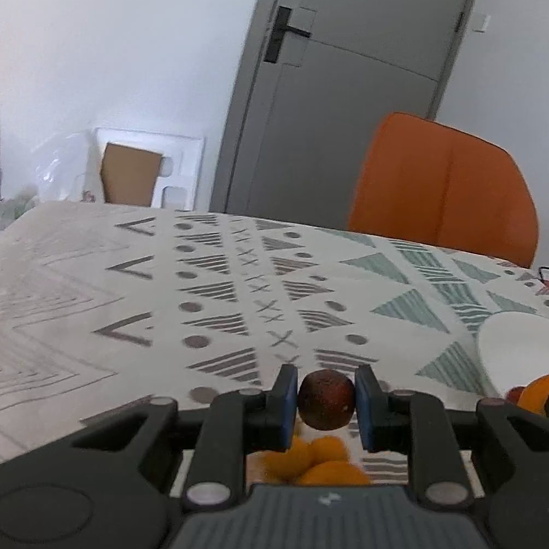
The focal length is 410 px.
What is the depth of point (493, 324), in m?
0.346
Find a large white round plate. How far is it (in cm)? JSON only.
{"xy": [522, 348], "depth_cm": 35.4}
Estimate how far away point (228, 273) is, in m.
0.365
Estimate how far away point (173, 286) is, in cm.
32.2
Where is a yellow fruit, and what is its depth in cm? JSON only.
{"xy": [288, 464], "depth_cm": 18.8}
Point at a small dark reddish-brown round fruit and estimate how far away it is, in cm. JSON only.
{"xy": [327, 397], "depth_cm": 12.7}
